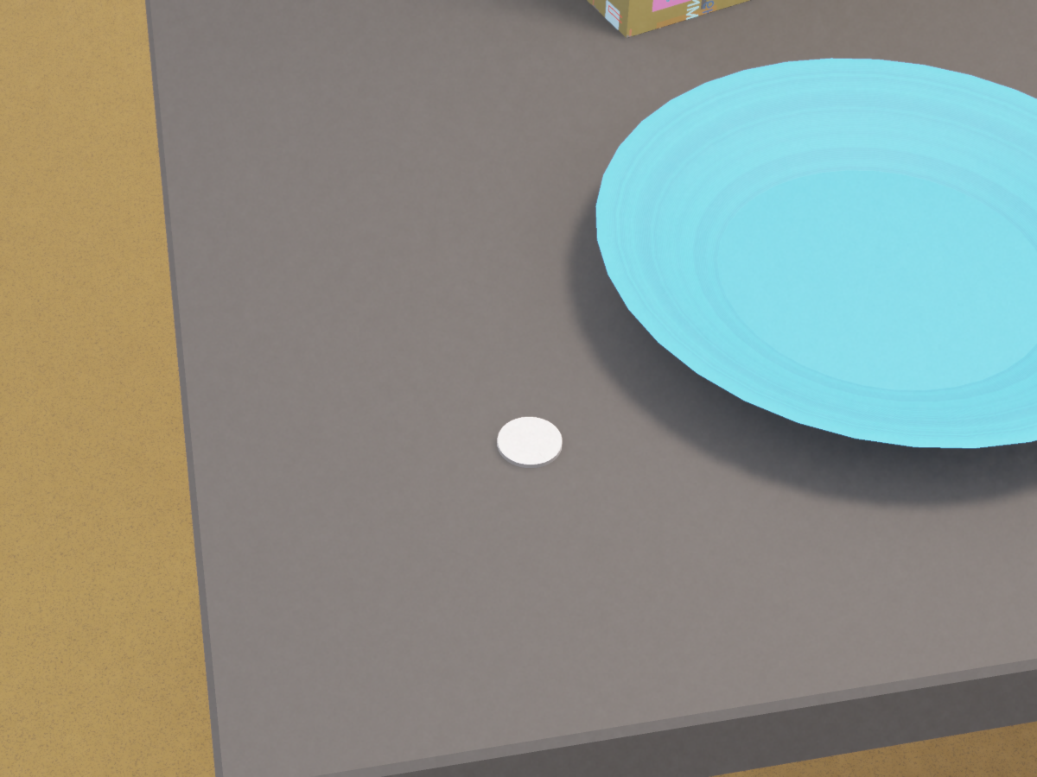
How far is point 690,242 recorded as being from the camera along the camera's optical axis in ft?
1.792

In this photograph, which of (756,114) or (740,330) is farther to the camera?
(756,114)

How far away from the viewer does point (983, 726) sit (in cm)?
45.9

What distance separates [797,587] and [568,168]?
190 millimetres

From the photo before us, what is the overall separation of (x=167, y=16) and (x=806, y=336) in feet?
0.931

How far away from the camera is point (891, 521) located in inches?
18.71

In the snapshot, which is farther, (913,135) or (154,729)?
(154,729)

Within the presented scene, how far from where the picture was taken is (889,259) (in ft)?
1.800

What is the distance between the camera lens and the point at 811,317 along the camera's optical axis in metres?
0.528

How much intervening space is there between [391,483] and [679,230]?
13.5cm

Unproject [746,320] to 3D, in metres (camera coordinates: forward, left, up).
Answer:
(0.527, -0.071, 0.021)

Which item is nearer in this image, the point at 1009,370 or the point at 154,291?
the point at 1009,370

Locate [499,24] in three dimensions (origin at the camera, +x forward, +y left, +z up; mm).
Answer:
(647, 7, 139)

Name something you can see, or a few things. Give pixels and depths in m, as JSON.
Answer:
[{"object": "coin", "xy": [530, 442], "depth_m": 0.491}]

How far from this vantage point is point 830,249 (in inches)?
21.71

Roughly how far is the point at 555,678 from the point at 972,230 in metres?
0.227

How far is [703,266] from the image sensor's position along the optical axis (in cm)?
54.1

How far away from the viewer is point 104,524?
1.545m
